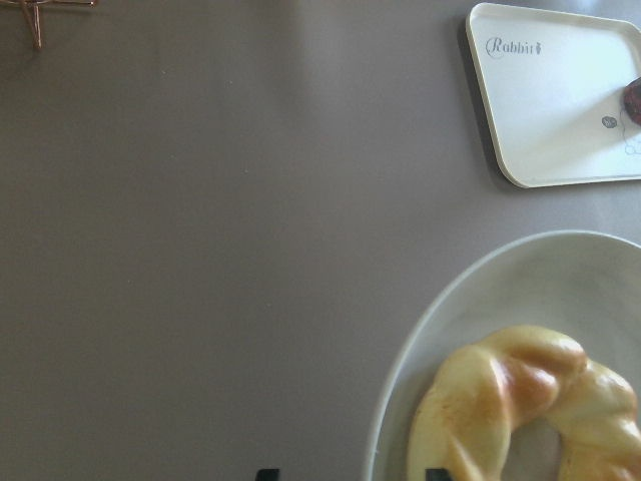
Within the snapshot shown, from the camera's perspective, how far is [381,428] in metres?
0.179

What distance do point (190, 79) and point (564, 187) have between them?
42.1 cm

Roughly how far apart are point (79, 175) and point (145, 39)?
132 millimetres

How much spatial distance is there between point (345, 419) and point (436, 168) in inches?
10.15

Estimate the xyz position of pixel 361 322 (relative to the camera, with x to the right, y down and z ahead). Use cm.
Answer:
(3.5, 7.0, 41.1)

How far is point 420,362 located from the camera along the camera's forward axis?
17.8 centimetres

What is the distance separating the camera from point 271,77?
428 mm

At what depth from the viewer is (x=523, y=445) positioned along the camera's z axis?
186mm

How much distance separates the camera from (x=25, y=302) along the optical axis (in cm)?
32.4

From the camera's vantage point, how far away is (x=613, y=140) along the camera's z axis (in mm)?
579

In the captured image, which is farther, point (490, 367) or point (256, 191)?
point (256, 191)

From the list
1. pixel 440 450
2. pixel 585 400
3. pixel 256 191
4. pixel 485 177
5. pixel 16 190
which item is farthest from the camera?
pixel 485 177

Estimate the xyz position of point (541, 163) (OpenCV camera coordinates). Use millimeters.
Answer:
(249, -90, 526)

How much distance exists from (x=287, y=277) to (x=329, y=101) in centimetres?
17.5

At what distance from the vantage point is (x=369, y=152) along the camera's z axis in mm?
449

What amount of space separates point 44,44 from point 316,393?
35.2 centimetres

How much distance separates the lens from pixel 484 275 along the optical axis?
0.190 m

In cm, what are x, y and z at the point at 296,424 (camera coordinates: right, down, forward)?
(-1.9, 14.5, 37.4)

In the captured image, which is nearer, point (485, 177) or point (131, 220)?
point (131, 220)

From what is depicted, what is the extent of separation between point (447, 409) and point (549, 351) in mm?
48

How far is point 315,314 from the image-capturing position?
1.305 ft

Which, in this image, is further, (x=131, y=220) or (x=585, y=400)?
(x=131, y=220)

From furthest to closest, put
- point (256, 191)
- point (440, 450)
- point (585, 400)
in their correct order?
point (256, 191) → point (585, 400) → point (440, 450)
